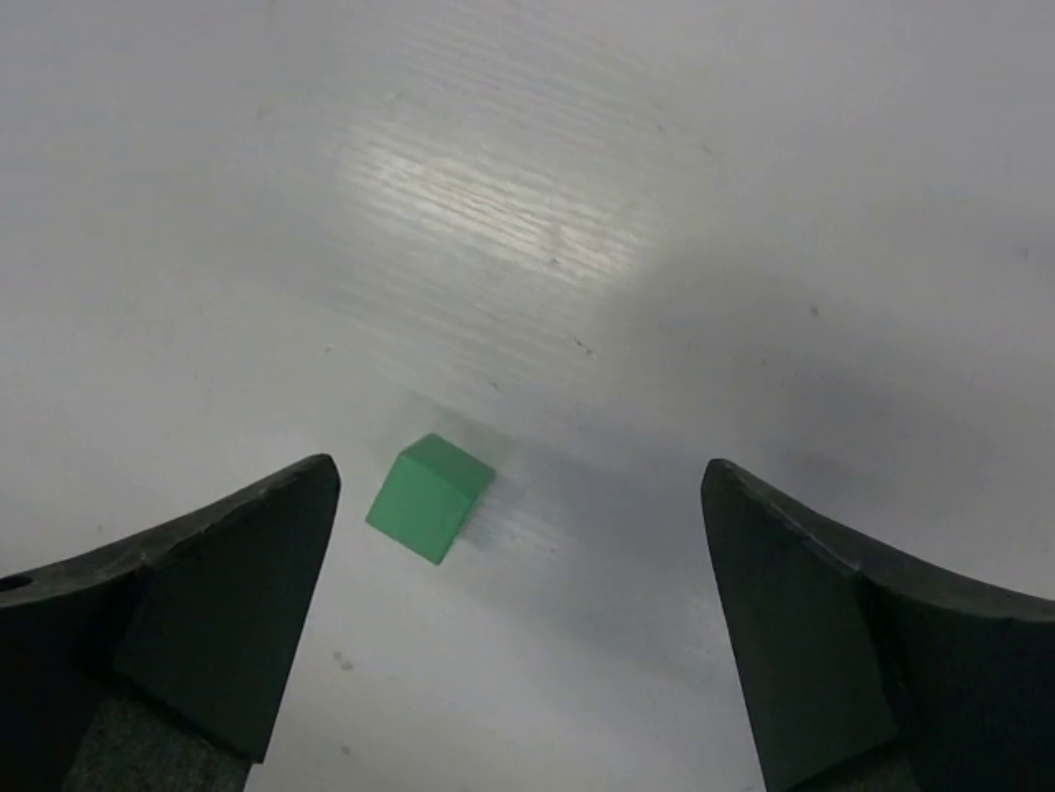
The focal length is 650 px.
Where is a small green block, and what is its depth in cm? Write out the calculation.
Location: (434, 485)
Opposite edges: (399, 542), (457, 448)
Size in the image = √((457 - 399)² + (542 - 448)²) = 110 px
Physical size ≈ 3.7 cm
Distance = focal length × physical size / size in the image = 650 × 3.7 / 110 = 21.9 cm
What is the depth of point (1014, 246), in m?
0.20
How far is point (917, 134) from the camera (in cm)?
20.0
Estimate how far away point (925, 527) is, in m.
0.22
